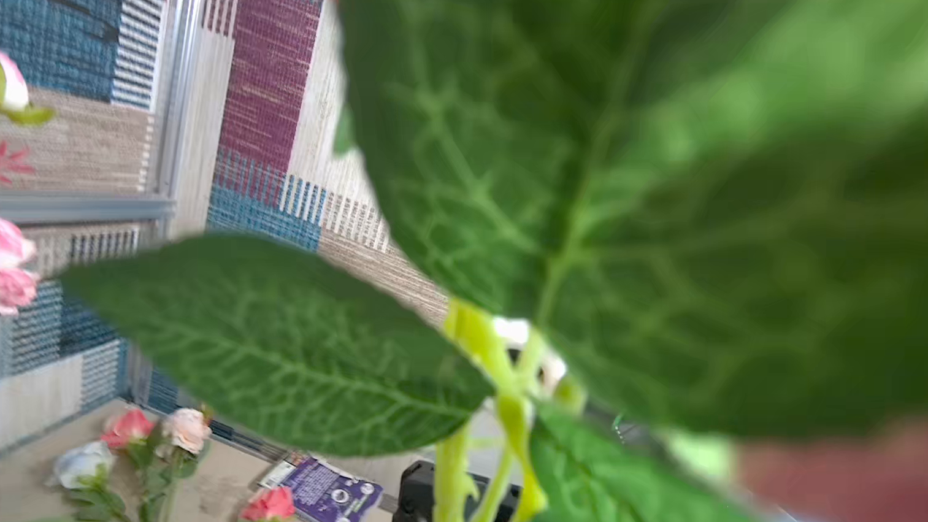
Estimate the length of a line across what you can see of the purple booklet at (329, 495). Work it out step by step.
Actual span ≈ 18.6 cm
Opposite edges: (278, 463), (363, 516)
Apparent span = √((363 − 278)² + (516 − 463)²) = 100 px
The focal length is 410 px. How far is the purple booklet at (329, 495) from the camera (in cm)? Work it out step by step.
Distance from the camera = focal length × actual span / apparent span = 410 × 18.6 / 100 = 76.3 cm
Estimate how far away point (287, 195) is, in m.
0.720
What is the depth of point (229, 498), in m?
0.697
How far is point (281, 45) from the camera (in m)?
0.660
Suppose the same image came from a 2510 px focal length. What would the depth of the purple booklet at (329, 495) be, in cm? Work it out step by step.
Distance from the camera = focal length × actual span / apparent span = 2510 × 18.6 / 100 = 466.9 cm
